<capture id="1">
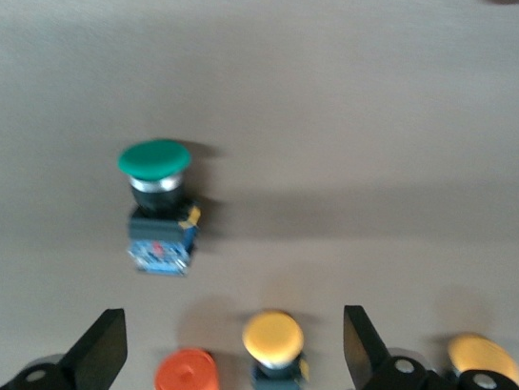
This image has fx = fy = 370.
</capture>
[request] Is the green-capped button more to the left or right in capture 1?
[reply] Left
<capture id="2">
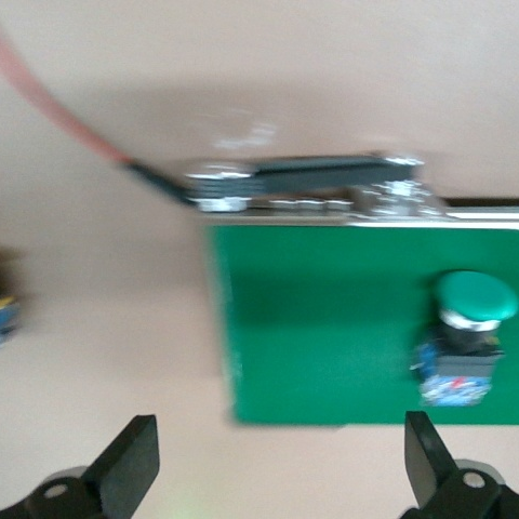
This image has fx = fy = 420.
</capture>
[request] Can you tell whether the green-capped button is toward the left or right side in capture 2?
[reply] Right
